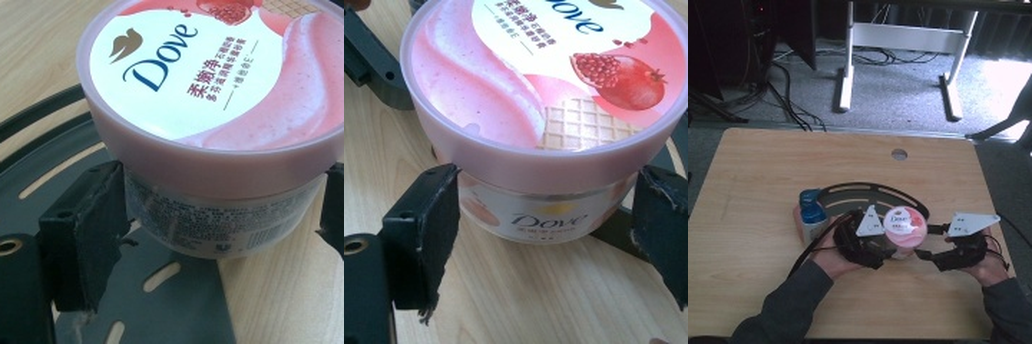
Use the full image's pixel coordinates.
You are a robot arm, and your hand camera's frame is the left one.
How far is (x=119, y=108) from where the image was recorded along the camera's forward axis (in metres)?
0.078

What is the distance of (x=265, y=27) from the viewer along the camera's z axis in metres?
0.088

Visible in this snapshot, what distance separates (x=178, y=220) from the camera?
9.5 centimetres

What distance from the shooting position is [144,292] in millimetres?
186

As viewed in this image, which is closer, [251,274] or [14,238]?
[14,238]

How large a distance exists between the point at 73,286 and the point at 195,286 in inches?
4.88

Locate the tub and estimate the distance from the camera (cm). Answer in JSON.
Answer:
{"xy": [230, 122], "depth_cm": 7.3}

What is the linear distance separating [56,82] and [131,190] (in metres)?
0.254

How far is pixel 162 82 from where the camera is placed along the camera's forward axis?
0.081 m

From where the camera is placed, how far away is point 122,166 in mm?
95

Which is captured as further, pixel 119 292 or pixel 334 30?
pixel 119 292

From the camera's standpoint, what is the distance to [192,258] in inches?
7.60

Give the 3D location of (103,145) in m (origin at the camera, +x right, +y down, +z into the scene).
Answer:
(-0.055, -0.022, 0.259)

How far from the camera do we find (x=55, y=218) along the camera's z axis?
0.226ft

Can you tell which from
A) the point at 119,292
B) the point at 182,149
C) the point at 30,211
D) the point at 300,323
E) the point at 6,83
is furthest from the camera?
the point at 6,83

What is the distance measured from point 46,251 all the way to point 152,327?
0.126m

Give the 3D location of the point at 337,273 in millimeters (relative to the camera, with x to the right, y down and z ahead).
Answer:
(98, 60, 176)

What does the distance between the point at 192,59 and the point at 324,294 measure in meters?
0.156
